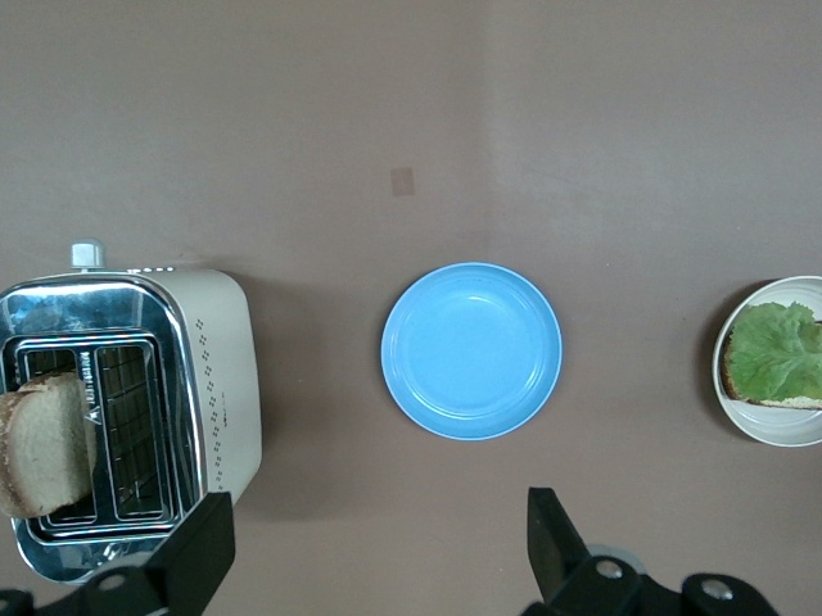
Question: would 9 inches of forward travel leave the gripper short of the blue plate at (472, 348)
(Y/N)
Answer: Y.

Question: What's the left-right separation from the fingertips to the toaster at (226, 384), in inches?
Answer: Left: 6.4 inches.

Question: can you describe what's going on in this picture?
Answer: a shiny toaster with a slice of bread in one of its slots sits on the left, and an empty blue plate is in the middle. on the right, partly cut off, is a white plate holding bread topped with lettuce. two black gripper fingers reach in from the bottom edge.

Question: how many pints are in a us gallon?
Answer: 8 pints

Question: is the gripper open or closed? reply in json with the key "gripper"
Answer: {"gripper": "open"}

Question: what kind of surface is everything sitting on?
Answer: a plain greyish-beige surface

